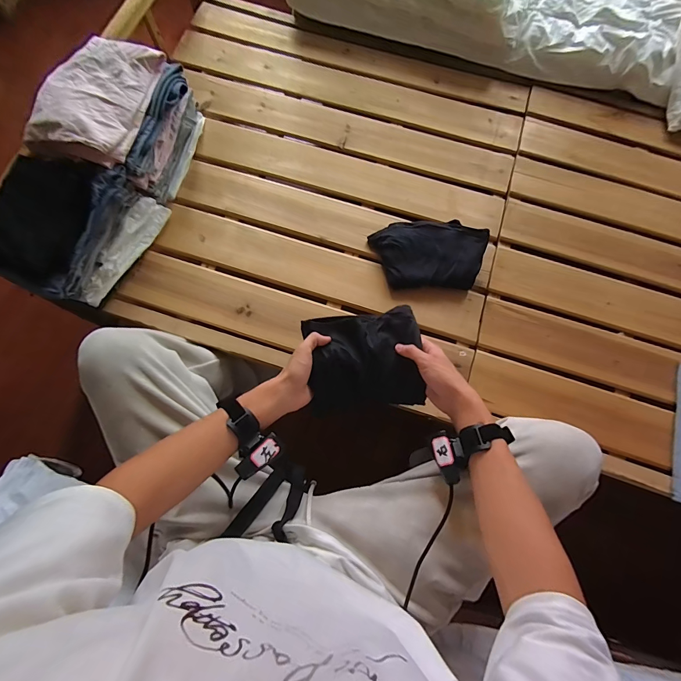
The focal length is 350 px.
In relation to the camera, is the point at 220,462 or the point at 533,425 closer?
the point at 220,462

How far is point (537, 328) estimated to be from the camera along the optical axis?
762 millimetres

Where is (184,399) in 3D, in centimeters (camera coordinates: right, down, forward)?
(-26.6, 10.1, 59.4)

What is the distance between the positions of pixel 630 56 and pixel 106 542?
1630 millimetres

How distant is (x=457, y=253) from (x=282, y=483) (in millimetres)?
600

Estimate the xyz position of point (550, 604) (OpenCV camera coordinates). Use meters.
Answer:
(0.203, 0.256, 0.337)

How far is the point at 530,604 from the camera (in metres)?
0.348

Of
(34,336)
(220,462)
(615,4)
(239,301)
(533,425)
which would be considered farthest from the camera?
(34,336)

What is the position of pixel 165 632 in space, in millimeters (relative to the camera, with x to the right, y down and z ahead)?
(-109, 182, 217)

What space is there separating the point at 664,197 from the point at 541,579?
108.0 centimetres

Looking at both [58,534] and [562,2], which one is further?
[562,2]

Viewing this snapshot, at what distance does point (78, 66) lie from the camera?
85.8cm

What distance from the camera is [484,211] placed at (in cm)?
88.2

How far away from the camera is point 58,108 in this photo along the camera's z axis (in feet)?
2.568

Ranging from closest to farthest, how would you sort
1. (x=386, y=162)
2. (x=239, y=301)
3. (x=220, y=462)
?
(x=220, y=462) < (x=239, y=301) < (x=386, y=162)

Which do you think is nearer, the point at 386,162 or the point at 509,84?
the point at 386,162

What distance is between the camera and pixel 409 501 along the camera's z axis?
531 mm

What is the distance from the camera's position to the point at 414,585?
47.5 cm

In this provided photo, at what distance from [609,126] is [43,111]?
4.908ft

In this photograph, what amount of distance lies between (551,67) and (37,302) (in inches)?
75.74

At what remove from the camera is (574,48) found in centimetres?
104.2

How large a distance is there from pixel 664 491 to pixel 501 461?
0.509 meters

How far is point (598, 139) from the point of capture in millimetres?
980
